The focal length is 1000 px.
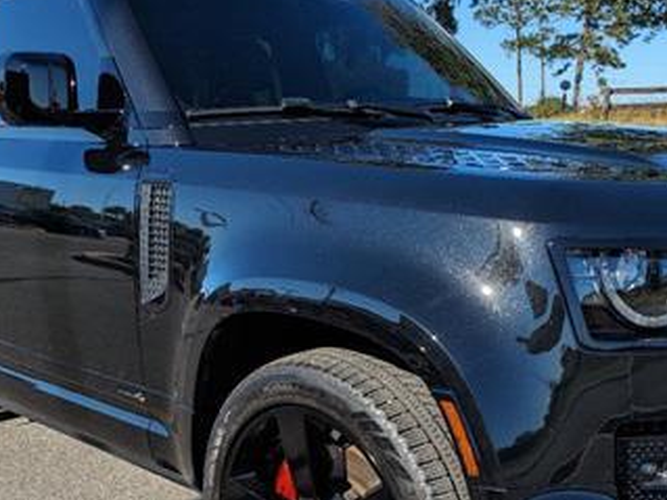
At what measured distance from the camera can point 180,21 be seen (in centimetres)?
322

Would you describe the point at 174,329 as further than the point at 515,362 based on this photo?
Yes

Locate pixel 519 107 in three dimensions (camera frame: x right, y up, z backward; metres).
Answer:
(0.72, 0.55, -3.90)

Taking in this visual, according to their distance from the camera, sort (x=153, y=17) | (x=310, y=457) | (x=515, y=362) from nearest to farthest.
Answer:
(x=515, y=362) → (x=310, y=457) → (x=153, y=17)

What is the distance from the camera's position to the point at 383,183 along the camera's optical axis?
232 centimetres

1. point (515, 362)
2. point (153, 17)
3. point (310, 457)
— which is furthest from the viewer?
point (153, 17)

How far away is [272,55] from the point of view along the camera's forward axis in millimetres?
3351

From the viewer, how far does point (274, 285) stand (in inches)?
95.3

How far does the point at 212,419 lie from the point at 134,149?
80cm

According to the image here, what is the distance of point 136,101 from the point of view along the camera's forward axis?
9.77ft

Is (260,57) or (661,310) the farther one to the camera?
(260,57)

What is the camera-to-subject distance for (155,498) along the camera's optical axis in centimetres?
388

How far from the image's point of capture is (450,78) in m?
3.78

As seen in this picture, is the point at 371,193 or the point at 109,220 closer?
the point at 371,193

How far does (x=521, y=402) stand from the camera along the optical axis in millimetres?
2003

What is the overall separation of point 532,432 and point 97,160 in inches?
63.3

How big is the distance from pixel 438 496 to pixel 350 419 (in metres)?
0.27

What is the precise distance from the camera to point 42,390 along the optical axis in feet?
10.9

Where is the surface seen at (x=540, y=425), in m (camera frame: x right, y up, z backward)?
(0.41, -0.35, -1.99)

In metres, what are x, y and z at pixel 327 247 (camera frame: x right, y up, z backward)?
(-0.01, 0.00, -2.34)

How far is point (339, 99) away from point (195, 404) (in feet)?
3.77

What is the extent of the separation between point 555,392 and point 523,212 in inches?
14.6

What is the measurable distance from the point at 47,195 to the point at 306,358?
3.84 ft
